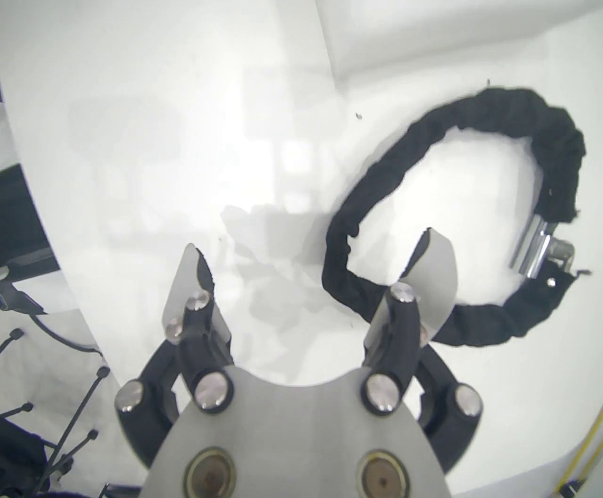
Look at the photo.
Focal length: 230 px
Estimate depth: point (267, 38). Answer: 5.8 inches.
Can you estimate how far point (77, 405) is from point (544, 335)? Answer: 85.6 inches.
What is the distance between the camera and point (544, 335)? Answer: 8.7 inches.
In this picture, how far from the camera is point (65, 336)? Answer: 43.6 inches.
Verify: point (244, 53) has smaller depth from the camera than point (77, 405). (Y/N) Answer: Y.
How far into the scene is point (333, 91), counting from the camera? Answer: 6.3 inches.
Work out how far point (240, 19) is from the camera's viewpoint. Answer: 5.7 inches.
